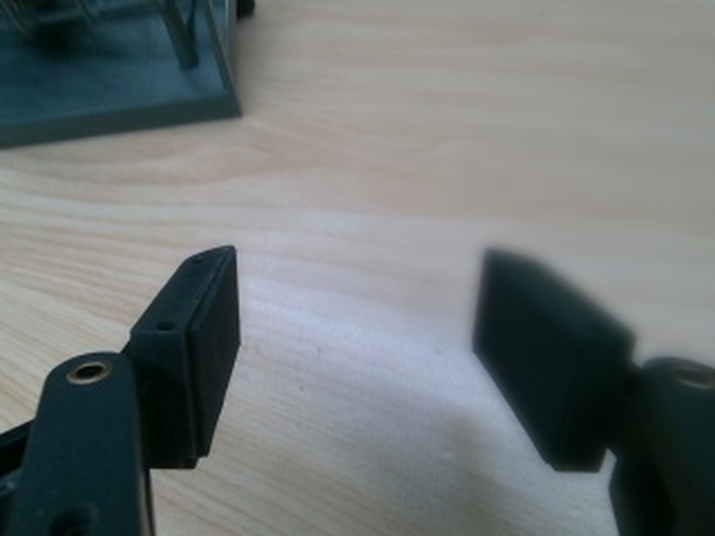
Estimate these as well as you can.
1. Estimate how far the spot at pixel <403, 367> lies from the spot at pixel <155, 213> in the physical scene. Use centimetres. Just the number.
11.0
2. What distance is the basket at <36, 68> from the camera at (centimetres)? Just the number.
20.5
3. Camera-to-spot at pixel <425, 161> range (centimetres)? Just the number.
18.2
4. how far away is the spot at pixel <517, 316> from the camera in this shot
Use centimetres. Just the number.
9.0
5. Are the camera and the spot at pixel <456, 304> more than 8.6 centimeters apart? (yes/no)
yes
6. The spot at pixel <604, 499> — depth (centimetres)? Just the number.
11.7
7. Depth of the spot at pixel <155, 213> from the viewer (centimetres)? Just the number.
17.9
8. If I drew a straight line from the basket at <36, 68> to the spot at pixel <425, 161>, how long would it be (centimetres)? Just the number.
17.7
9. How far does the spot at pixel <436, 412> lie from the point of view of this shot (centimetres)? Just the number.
13.0
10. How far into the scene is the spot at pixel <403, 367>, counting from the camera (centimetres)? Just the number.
13.9
